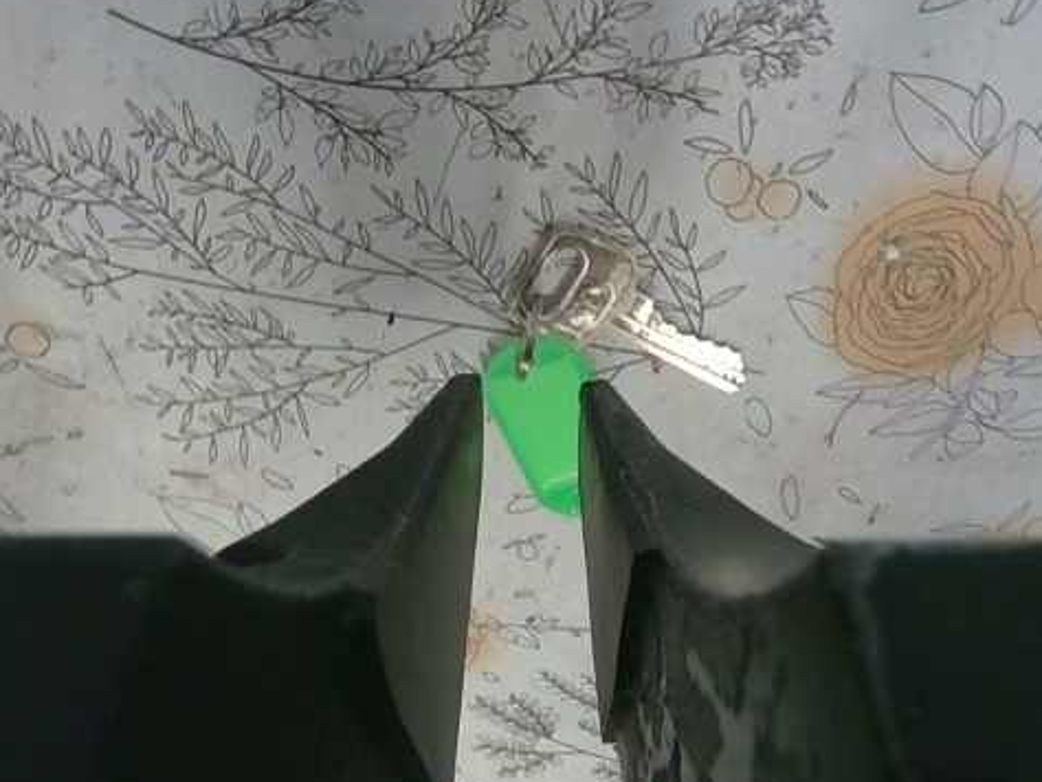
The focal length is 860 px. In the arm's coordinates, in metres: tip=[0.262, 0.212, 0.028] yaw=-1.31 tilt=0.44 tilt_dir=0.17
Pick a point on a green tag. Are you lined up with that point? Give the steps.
Green tag: pixel (537, 407)
Spot straight below the gripper: (525, 335)
Error right in the picture ≈ 0.002 m
Error up in the picture ≈ -0.016 m
Picture right, in the arm's axes = (cos(yaw), sin(yaw)) = (cos(-1.31), sin(-1.31)) = (0.258, -0.966)
Picture up, in the arm's axes = (-sin(yaw), cos(yaw)) = (0.966, 0.258)
Move = error right × picture right + error up × picture up = 0.002 × (0.258, -0.966) + (-0.016) × (0.966, 0.258) = (-0.015, -0.006) m
New position = tip + move = (0.262, 0.212) + (-0.015, -0.006) = (0.247, 0.206) m
Length of the move = √((-0.015)² + (-0.006)²) = 0.016 m
Lined up (within 0.02 m)? 0.016 < 0.02, so yes
